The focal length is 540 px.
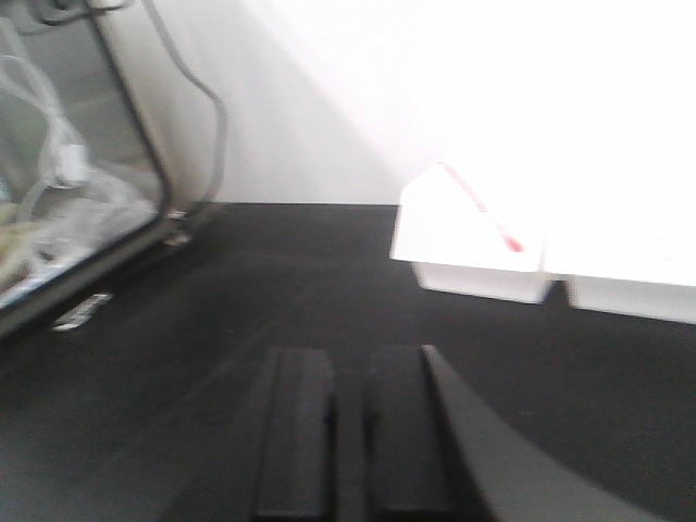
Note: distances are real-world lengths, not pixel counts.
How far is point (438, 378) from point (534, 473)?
29 millimetres

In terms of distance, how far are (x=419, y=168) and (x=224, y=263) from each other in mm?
328

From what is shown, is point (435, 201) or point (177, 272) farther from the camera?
point (177, 272)

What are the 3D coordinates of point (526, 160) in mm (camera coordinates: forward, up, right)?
(646, 101, 214)

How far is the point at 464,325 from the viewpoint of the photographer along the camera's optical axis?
51.4cm

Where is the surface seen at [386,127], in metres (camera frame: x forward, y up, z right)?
(0.770, 0.168, 0.054)

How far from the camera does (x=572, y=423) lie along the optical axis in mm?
380

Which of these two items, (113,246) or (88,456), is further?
(113,246)

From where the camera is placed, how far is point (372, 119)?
777mm

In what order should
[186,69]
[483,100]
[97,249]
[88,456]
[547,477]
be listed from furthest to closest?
[186,69], [97,249], [483,100], [88,456], [547,477]

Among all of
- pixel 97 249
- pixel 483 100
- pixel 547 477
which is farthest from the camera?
pixel 97 249

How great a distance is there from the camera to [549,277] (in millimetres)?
510

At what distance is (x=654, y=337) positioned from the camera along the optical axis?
1.415ft

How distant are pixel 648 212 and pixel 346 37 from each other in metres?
0.443

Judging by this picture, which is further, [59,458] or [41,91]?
[41,91]

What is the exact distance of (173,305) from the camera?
2.428 feet

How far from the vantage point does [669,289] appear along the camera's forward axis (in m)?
0.419

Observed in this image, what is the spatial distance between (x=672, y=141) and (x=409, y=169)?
0.335 meters

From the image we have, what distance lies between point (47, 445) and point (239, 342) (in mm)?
209

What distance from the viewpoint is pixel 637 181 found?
0.565m

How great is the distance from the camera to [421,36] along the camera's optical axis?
670mm

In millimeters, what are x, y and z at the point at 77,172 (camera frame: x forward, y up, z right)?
(829, 111, -417)

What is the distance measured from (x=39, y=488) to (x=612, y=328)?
1.695 feet
